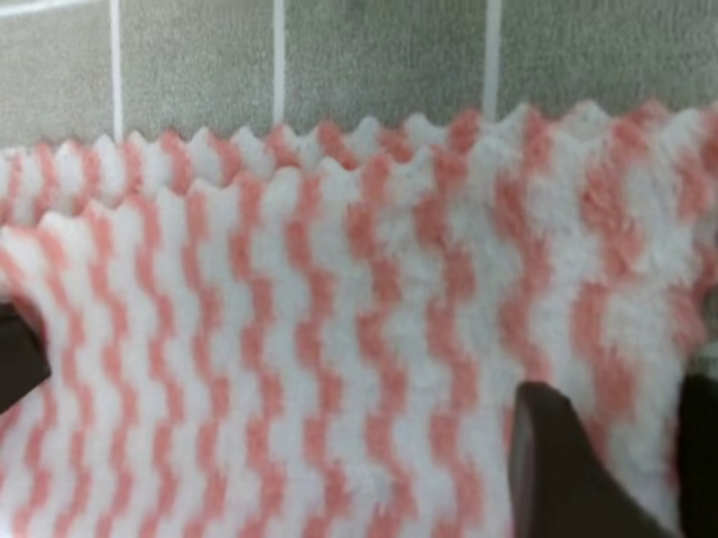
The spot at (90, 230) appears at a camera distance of 0.179 m.
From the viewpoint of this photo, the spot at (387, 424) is 0.146 m away.
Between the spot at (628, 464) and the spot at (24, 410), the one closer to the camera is the spot at (628, 464).
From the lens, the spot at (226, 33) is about 0.156 m away.
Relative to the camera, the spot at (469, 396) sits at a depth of 0.137 m.
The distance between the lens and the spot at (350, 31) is 0.143 m.
